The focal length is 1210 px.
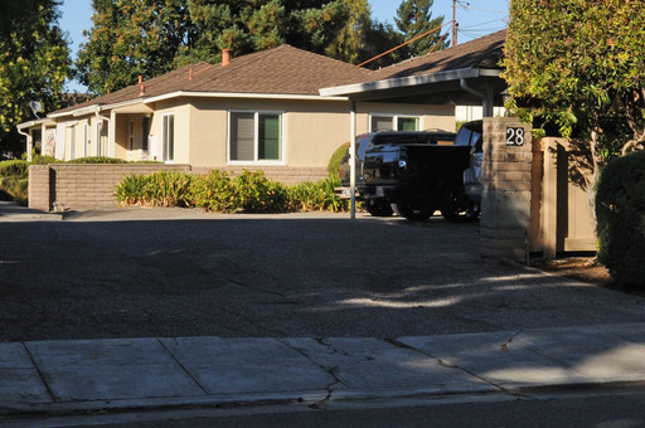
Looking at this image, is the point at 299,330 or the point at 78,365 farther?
the point at 299,330

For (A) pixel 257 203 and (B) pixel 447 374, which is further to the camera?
(A) pixel 257 203

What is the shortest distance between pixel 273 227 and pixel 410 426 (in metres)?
14.9

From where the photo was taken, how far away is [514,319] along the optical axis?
11.8m

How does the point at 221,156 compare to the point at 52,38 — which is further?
the point at 52,38

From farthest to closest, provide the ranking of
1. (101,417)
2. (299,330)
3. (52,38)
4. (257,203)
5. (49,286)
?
(52,38)
(257,203)
(49,286)
(299,330)
(101,417)

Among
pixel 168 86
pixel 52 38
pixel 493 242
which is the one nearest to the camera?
pixel 493 242

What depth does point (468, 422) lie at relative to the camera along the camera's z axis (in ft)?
25.0

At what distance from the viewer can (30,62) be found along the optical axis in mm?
50350

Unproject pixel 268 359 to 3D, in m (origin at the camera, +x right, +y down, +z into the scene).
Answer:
(-0.41, 1.13, 9.48)

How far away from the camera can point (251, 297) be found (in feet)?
42.0

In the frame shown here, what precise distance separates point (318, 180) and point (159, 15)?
28415 millimetres

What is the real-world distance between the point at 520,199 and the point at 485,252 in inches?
34.9

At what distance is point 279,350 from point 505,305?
3.62m

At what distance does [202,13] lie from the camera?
5461 centimetres

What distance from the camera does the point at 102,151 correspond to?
142 ft

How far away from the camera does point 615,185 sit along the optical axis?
1362 cm

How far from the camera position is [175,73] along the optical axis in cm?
4334

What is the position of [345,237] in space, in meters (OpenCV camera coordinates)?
(0.39, 0.38, 19.86)

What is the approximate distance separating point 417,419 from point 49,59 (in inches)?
1825

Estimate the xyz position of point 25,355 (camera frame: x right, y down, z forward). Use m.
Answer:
(-2.24, 1.07, 9.35)

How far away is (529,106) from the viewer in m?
16.9

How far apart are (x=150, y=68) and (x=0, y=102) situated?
9.82 m
